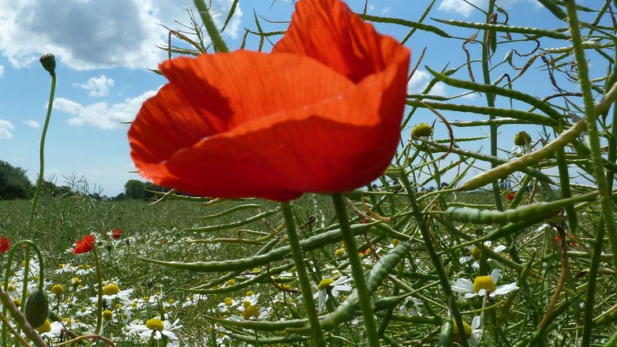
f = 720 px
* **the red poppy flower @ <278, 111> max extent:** 6 centimeters
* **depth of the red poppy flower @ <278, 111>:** 16 centimeters
